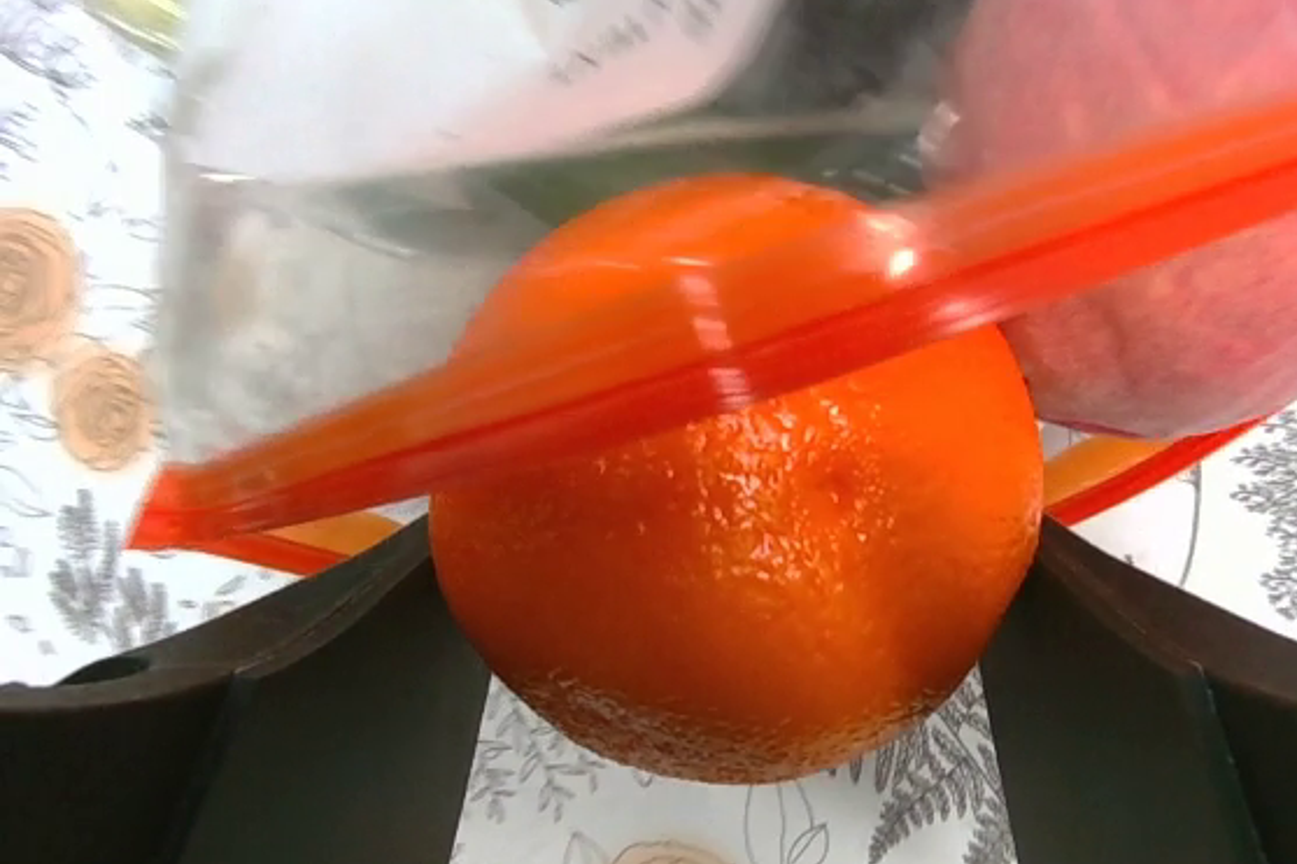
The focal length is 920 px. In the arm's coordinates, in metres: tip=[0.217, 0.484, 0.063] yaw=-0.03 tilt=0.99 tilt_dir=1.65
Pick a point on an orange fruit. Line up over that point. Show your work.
Orange fruit: pixel (734, 494)
Going straight down, the gripper lands at: (737, 505)
Error right in the image: about 0.010 m
Error up in the image: about 0.001 m
Image right, in the arm's axes = (cos(yaw), sin(yaw)) = (cos(-0.03), sin(-0.03)) = (1.000, -0.030)
Image up, in the arm's axes = (-sin(yaw), cos(yaw)) = (0.030, 1.000)
Move = error right * image right + error up * image up = 0.010 * (1.000, -0.030) + 0.001 * (0.030, 1.000) = (0.010, 0.001) m
Goal = tip + move = (0.217, 0.484) + (0.010, 0.001) = (0.227, 0.485) m
Distance to move = sqrt(0.010^2 + 0.001^2) = 0.010 m
Lined up to begin with (within 0.02 m)? 0.010 < 0.02, so yes
